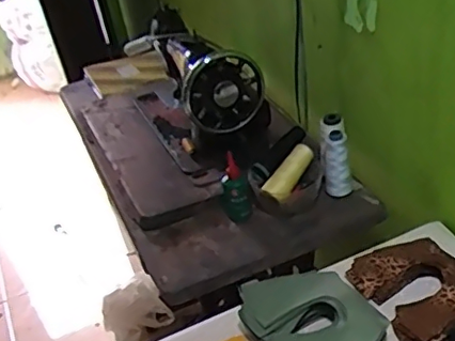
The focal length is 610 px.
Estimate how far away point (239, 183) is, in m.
0.985
